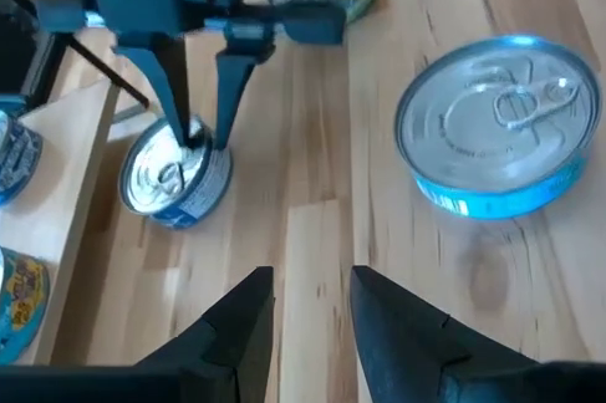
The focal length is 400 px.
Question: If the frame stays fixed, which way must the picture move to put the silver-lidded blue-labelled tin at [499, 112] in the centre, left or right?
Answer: Left

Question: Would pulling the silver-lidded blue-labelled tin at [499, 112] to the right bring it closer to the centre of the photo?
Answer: No

